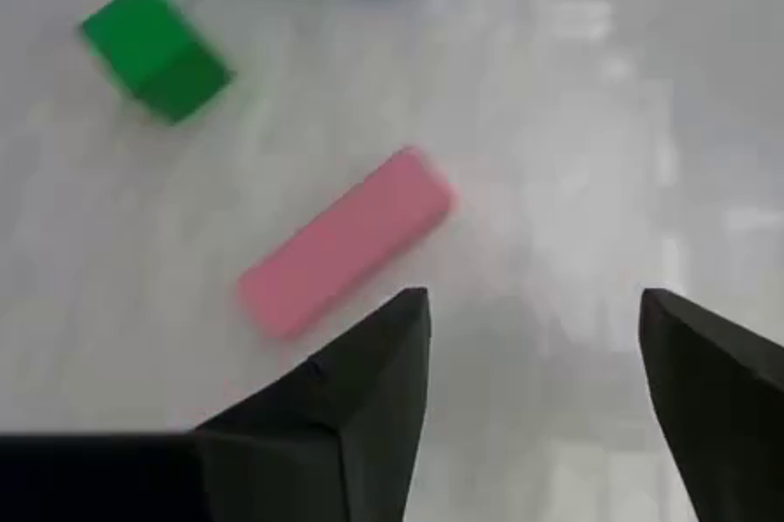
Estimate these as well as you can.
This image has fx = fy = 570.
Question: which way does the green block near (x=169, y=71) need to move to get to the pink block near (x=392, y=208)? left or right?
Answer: right

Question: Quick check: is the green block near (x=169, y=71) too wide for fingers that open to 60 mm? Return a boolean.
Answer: false

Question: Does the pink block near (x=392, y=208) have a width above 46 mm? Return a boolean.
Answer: false

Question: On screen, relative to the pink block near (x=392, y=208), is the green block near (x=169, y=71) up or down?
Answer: up

